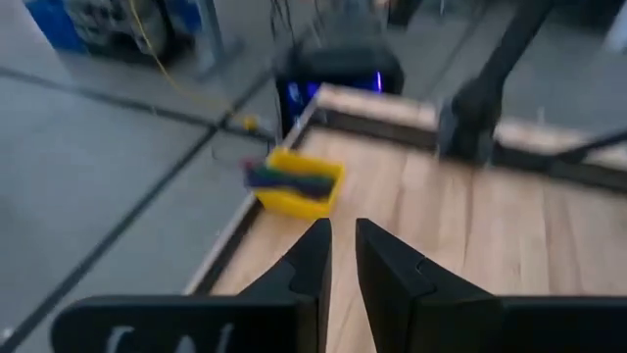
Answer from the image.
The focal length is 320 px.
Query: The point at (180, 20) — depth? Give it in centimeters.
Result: Its depth is about 301.9 centimeters.
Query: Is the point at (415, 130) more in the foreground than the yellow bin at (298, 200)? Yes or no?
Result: No.
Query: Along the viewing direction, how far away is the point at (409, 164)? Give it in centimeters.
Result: The point at (409, 164) sits about 70.4 centimeters away.
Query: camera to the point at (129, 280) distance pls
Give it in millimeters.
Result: Around 1428 millimeters.
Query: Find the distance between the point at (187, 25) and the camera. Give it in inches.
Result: Close to 124.6 inches.
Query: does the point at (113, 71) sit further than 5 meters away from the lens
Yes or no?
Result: No.
